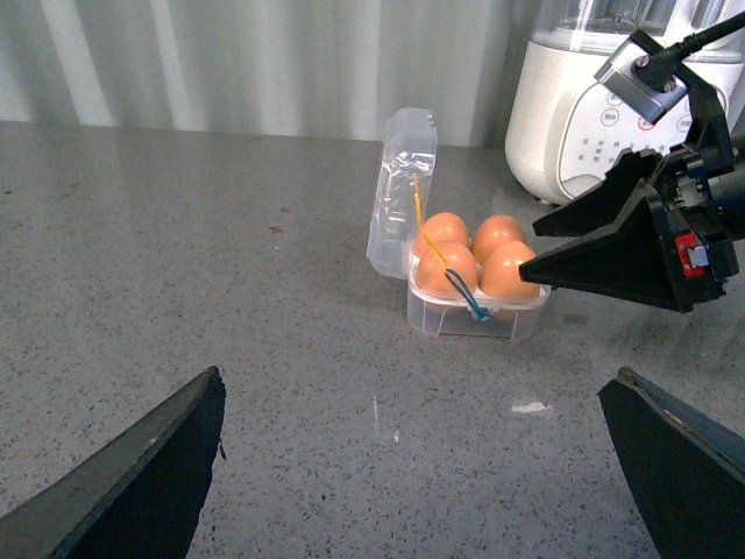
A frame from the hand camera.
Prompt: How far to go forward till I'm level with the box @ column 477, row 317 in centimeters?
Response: 18.4cm forward.

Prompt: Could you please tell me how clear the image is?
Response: Fairly sharp and evenly lit

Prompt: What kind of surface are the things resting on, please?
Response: A speckled grey countertop or tabletop

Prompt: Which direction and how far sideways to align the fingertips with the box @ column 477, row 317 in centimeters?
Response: 6.3cm to the right, approximately.

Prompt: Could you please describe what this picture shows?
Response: An open clear plastic container of orange-brown, egg-like objects sits on a speckled grey surface, with a black robotic gripper reaching in from the right, a white appliance behind it, and dark gripper fingers at the bottom corners.

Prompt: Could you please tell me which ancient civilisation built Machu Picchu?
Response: Machu Picchu was built by the Inca in the 15th century.

